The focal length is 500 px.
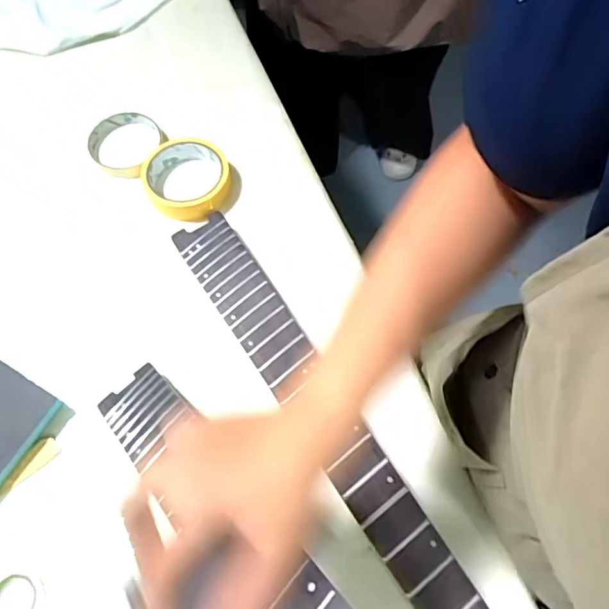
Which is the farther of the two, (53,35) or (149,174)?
(53,35)

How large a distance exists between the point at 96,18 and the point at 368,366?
2.046 feet

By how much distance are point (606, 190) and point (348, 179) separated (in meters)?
1.372

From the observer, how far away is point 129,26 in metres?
0.646

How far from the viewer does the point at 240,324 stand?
17.68 inches

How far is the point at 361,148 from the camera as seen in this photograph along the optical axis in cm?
147.9

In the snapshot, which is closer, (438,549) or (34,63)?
(438,549)

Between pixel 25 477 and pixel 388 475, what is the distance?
297mm

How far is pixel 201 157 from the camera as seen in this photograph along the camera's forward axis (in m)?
0.559

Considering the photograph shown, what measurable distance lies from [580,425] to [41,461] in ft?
1.342

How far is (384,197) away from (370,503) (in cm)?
120.5

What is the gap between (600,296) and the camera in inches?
6.41

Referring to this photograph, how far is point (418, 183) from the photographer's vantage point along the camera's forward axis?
0.314 m

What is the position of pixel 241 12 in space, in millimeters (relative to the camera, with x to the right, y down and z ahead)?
(-214, -991, 1695)

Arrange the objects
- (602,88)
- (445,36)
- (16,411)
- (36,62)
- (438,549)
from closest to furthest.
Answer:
(602,88)
(438,549)
(16,411)
(36,62)
(445,36)

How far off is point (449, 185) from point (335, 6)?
0.802 meters

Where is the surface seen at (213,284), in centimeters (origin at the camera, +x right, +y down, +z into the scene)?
(-8.6, -1.8, 46.7)

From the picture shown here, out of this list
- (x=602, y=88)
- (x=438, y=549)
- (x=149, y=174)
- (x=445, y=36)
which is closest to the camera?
(x=602, y=88)

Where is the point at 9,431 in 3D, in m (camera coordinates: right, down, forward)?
(-0.243, 0.105, 0.411)

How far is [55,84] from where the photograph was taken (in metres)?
0.640

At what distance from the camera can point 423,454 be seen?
1.456 feet

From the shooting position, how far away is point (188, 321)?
47.9 centimetres

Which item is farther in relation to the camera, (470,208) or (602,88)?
(470,208)
